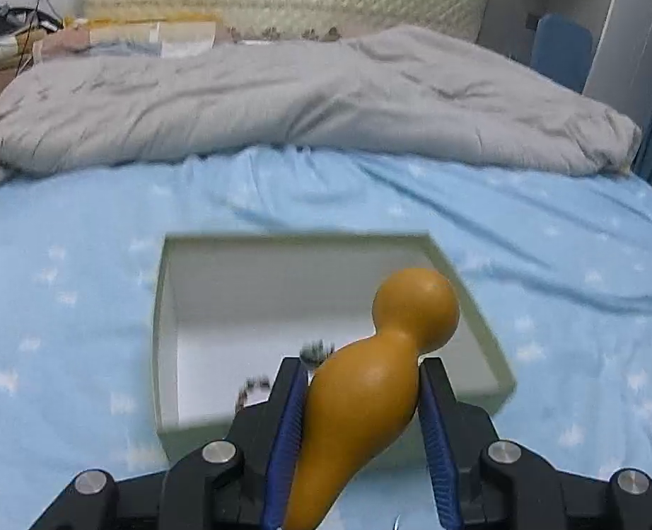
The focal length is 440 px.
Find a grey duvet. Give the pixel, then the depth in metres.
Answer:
(264, 114), 0.708 metres

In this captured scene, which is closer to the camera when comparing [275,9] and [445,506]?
[445,506]

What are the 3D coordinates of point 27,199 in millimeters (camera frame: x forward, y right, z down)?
(543, -454, -95)

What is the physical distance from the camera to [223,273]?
1.247ft

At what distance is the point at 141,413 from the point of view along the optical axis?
1.089ft

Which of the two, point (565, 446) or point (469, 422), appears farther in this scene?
point (565, 446)

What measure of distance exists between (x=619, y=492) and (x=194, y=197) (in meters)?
0.604

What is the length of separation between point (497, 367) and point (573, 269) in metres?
0.392

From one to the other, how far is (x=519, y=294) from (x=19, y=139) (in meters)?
0.775

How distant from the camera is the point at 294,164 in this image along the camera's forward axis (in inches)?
27.74

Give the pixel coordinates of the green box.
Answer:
(170, 348)

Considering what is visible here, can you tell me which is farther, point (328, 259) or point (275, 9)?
point (275, 9)

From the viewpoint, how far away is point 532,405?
0.389 metres

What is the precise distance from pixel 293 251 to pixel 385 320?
0.862 ft

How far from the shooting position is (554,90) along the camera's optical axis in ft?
3.474

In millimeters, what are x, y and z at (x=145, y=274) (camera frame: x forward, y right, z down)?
(461, -203, 12)

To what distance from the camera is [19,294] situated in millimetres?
407

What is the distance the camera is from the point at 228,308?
410 millimetres

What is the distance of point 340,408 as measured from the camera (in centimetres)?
10.3
